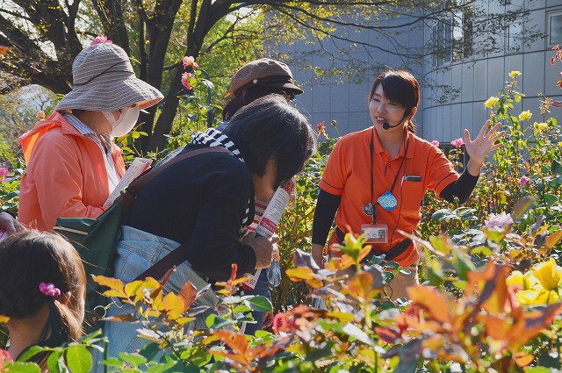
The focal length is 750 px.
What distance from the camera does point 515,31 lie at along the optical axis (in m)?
20.6

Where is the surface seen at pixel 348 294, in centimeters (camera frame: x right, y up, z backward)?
(9, -15, -105)

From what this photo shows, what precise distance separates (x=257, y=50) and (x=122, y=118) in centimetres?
1292

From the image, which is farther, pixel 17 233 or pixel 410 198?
pixel 410 198

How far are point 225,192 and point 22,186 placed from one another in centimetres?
113

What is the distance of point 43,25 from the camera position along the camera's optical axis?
1148cm

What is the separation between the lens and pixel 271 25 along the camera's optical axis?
16.7 metres

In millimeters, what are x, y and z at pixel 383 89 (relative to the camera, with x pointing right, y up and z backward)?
(487, 460, -3580)

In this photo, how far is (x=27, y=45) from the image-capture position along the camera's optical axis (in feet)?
38.2

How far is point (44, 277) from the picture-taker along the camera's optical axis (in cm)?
208

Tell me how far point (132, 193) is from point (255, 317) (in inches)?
49.2

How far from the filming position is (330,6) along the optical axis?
14.6 meters

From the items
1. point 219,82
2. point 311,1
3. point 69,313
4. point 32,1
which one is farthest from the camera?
point 219,82

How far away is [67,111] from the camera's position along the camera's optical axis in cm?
309

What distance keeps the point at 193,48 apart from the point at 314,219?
10308 millimetres

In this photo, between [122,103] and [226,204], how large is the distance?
1103mm

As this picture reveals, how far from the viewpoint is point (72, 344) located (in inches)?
42.7

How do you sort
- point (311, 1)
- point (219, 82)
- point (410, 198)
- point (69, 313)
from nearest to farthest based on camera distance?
1. point (69, 313)
2. point (410, 198)
3. point (311, 1)
4. point (219, 82)

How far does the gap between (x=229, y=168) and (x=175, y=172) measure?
19 centimetres

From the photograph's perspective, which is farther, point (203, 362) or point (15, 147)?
point (15, 147)

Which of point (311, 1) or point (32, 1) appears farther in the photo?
point (311, 1)

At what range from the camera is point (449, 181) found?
11.7 feet

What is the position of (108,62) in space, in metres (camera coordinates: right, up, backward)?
(-0.75, 0.54, -3.26)
